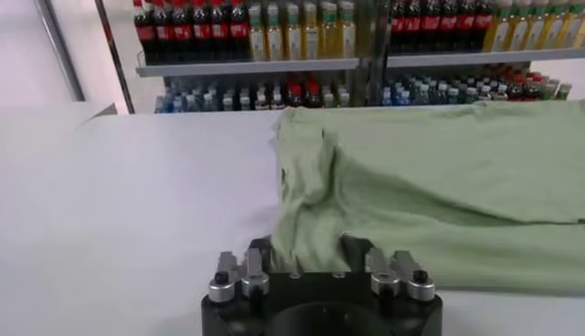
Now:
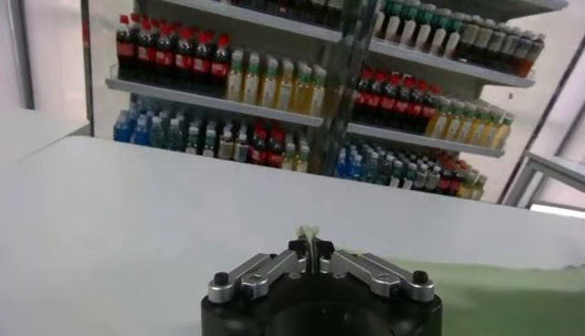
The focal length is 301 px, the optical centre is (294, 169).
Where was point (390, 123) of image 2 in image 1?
[438, 46]
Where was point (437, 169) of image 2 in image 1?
[503, 88]
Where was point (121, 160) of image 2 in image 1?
[142, 130]
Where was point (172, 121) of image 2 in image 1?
[205, 97]
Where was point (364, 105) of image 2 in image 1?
[403, 32]
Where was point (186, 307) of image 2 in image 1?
[209, 262]
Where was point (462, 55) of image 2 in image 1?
out of view
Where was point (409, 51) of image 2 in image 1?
out of view
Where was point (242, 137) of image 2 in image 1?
[277, 97]
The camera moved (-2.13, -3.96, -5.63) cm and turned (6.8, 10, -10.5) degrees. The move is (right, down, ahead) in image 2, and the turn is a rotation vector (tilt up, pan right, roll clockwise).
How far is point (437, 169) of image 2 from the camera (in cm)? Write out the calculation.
Same point in image 1: (503, 88)
Lens distortion: small
With the camera's turn undone = (503, 88) rotated by (-6.8, -10, 10.5) degrees = (437, 161)
Disparity in y = 161 − 169 = -8 px, too small to triangulate
Estimated depth ≈ 154.8 cm
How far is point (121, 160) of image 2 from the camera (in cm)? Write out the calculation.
Same point in image 1: (142, 130)
Lens distortion: small
With the camera's turn undone = (142, 130) rotated by (-6.8, -10, 10.5) degrees = (80, 129)
Disparity in x = 80 − 121 = -41 px
Pixels from centre = 80 − 294 = -214 px
Depth = (focal length × move right − pixels from centre × move ahead) ÷ disparity = (301 × (-2.13) − (-214) × (-5.63)) ÷ (-41) = (-641.13 − 1204.82) ÷ (-41) = -1845.95 ÷ (-41) = 45.0 cm
